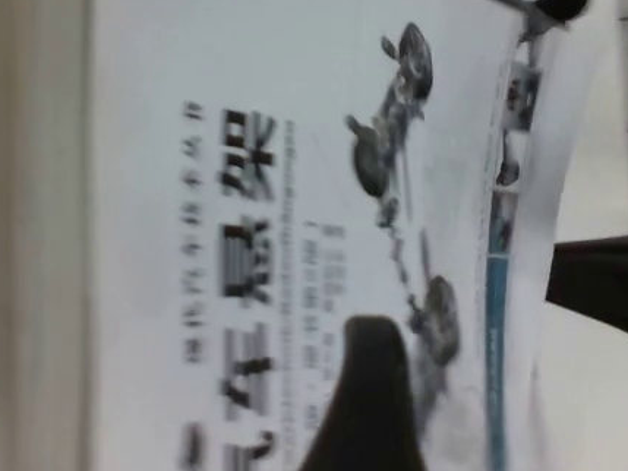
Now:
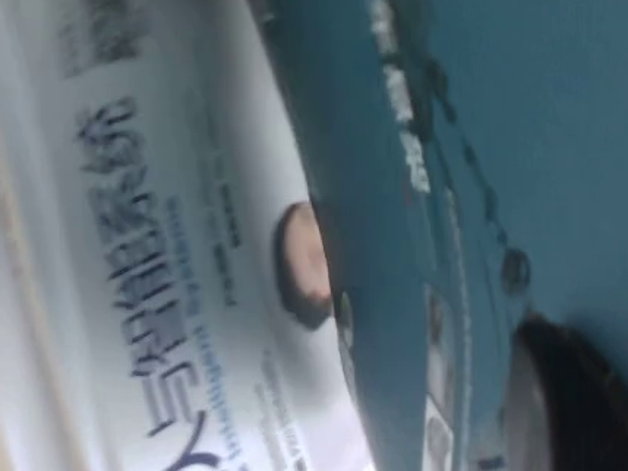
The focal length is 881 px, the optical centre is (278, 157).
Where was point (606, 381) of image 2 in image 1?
on the gripper
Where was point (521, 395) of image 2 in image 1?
on the gripper
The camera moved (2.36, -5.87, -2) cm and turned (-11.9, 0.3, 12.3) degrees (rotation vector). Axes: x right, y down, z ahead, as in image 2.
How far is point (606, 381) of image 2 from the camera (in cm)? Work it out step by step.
In image 1: it moves with the camera, so can't triangulate
Depth ≈ 9.1 cm
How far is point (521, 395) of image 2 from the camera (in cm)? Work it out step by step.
In image 1: it moves with the camera, so can't triangulate
Depth ≈ 10.4 cm
